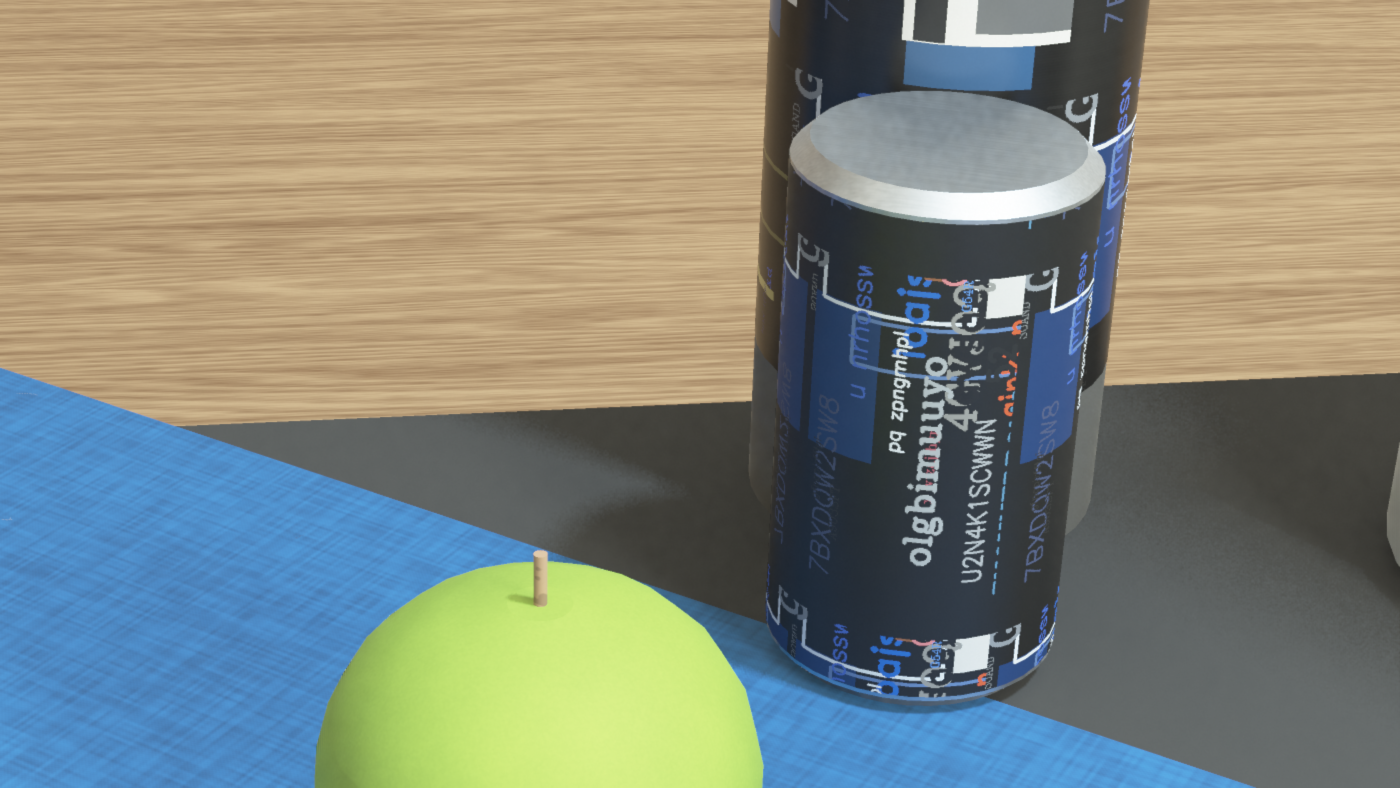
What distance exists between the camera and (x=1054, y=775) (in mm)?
539

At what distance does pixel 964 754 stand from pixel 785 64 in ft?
0.535

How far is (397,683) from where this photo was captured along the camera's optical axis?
1.451 ft

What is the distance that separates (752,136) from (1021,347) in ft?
7.827

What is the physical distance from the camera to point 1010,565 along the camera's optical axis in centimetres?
54.6

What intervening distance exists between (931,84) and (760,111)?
7.916 ft

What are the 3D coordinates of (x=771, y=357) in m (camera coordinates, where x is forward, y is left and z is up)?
(0.621, -0.017, 0.009)

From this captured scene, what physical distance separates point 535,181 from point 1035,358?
2.251m

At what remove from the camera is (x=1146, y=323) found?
2480 millimetres

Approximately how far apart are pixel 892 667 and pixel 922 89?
0.127m

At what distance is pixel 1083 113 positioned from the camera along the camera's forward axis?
0.573 m

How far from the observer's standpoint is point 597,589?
45.9 cm

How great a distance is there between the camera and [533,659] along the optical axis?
0.439 meters

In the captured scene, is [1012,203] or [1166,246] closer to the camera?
[1012,203]

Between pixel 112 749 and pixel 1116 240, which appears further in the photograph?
pixel 1116 240

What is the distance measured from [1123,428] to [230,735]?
0.265 m

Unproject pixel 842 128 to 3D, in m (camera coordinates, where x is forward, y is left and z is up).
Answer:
(0.535, -0.030, 0.056)

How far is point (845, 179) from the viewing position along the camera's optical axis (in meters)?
0.513

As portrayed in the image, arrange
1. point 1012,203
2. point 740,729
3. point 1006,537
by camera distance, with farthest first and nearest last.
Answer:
point 1006,537
point 1012,203
point 740,729

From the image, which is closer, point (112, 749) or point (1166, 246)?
point (112, 749)

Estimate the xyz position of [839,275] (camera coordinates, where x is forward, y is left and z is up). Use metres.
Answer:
(0.519, -0.028, 0.024)

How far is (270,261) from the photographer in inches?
100.10

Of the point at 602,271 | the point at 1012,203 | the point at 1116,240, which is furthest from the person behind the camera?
the point at 602,271
